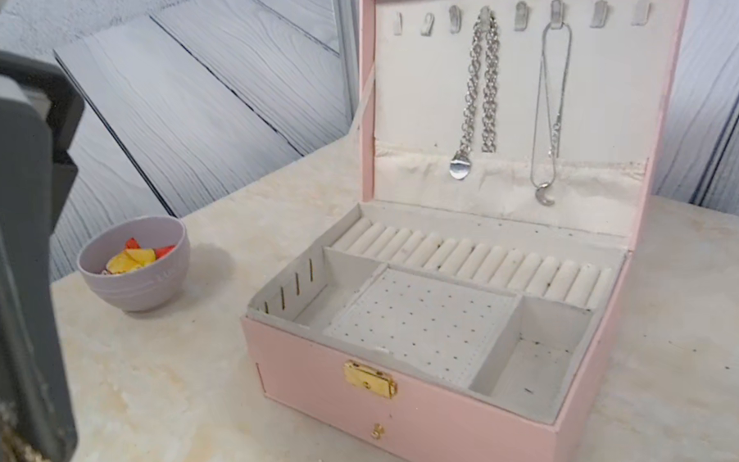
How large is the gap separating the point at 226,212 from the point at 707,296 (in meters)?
0.512

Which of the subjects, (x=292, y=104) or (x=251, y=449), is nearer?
(x=251, y=449)

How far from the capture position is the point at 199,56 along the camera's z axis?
0.765m

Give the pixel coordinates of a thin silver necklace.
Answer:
[551,109]

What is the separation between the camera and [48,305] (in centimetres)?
10.5

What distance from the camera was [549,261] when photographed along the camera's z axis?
1.359ft

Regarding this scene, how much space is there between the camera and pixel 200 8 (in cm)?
75.8

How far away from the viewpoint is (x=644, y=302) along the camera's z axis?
1.527 ft

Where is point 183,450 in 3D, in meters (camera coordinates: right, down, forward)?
(-0.141, 0.154, 0.387)

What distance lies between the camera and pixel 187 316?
1.696 feet

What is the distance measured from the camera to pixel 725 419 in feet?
1.209

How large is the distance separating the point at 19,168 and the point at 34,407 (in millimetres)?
47

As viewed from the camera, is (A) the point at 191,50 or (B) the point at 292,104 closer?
(A) the point at 191,50

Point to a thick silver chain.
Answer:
(482, 92)

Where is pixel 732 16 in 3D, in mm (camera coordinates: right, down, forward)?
(312, -170, 542)

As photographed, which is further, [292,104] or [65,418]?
[292,104]

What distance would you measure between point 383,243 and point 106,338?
0.931ft

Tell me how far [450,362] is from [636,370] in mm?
161

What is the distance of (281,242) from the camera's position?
0.621m
